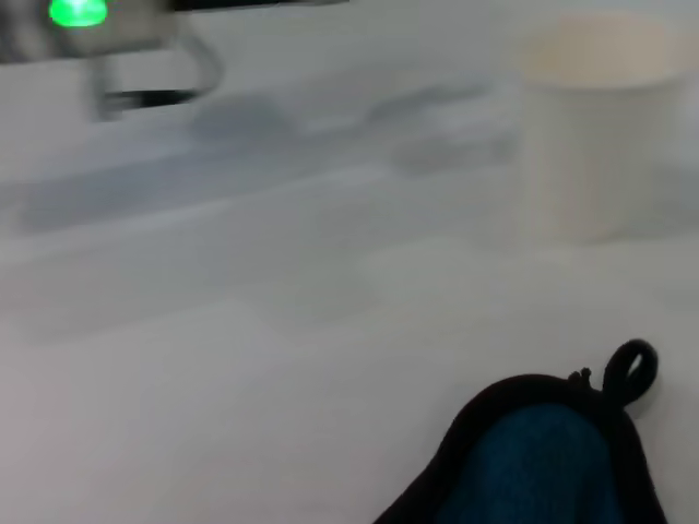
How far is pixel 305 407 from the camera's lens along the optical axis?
297 millimetres

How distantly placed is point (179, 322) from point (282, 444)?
9.8cm

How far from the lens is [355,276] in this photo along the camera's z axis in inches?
13.96

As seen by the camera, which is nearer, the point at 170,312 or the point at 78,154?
the point at 170,312

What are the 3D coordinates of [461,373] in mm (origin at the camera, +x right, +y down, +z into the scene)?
(47, 49, 297)

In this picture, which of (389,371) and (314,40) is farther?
(314,40)

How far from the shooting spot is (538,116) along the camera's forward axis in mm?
322

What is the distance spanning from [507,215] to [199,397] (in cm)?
19.3

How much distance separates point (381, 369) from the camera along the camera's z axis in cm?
30.6

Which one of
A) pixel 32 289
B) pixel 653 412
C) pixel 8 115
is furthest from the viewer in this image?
pixel 8 115

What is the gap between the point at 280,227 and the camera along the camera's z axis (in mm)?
394

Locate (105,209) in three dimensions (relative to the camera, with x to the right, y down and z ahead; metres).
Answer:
(-0.161, -0.035, 0.427)

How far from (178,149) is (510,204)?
0.783 ft

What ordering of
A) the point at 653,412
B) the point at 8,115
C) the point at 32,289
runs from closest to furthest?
1. the point at 653,412
2. the point at 32,289
3. the point at 8,115

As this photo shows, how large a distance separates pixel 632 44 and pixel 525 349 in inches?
6.32

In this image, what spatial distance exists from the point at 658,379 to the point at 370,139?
9.65 inches

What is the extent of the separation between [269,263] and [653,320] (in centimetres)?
19.8

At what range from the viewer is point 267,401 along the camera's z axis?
302 mm

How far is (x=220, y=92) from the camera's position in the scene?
1.733 feet

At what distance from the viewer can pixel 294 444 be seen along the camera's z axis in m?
0.283

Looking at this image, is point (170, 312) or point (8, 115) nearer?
point (170, 312)

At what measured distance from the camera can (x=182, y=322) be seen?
34.6cm

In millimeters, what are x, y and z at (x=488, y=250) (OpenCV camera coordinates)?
(71, -7, 354)
